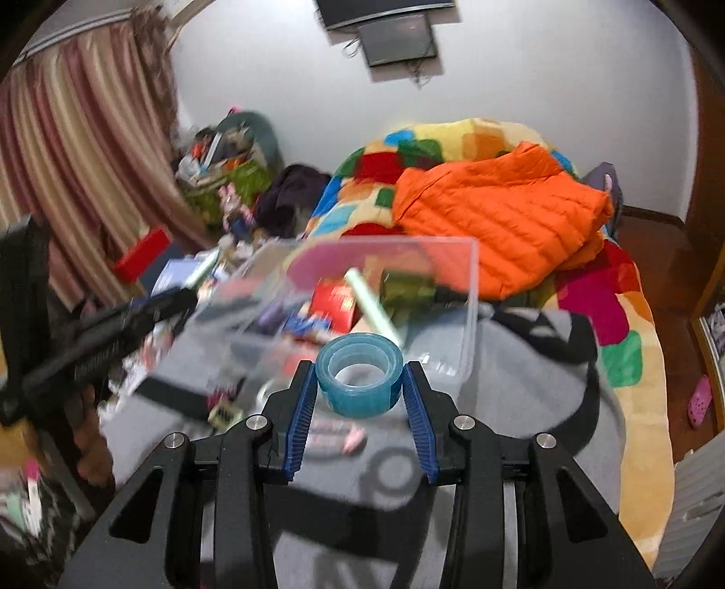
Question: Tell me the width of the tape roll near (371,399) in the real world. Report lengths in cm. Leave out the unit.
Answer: 3.5

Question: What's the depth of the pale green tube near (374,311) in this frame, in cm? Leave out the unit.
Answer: 26.9

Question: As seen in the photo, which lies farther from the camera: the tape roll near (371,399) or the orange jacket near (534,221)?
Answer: orange jacket

